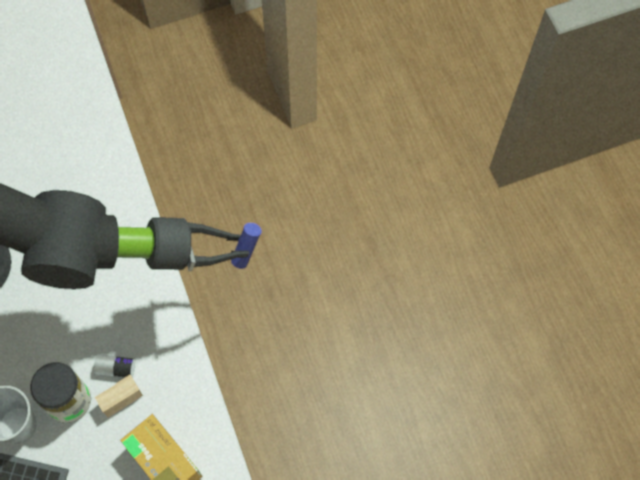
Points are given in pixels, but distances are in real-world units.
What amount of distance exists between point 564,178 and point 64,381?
172.0cm

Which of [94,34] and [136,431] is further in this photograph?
[94,34]

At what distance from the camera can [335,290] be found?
2.735 metres

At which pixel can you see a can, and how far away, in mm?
(60, 392), 1575 mm

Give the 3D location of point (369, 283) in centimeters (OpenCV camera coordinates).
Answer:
(13.3, 11.7, 274.3)

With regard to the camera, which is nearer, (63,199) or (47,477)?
(63,199)

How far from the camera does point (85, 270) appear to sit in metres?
1.424

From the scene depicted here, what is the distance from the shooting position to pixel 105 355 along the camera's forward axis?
1684mm

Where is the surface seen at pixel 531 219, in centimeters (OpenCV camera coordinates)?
(58.2, -5.6, 281.5)

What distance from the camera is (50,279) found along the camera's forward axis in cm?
145.9

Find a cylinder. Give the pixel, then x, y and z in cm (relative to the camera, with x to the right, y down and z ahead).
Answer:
(247, 244), at (-11.1, 0.7, 155.9)

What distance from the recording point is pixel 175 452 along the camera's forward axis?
1.585 meters

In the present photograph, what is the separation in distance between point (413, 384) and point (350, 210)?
51.5cm

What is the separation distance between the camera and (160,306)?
68.64 inches

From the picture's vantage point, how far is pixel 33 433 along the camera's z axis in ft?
5.442

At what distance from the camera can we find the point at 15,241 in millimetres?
1414

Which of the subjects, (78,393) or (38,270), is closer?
(38,270)

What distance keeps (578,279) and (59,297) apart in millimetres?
1517

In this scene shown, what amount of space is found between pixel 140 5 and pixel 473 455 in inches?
64.27
